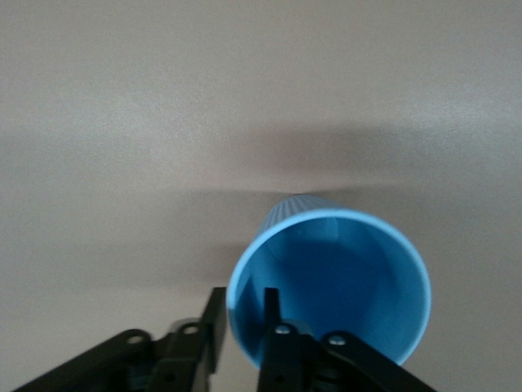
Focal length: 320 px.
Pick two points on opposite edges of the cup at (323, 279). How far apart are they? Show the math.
Real size ≈ 7.8 cm
Edge pixels: (230, 282), (428, 277)
Size in pixels = √((428 − 230)² + (282 − 277)²) = 198 px
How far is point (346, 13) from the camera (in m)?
0.194
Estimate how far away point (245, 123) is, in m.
0.207
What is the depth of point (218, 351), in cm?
13.4
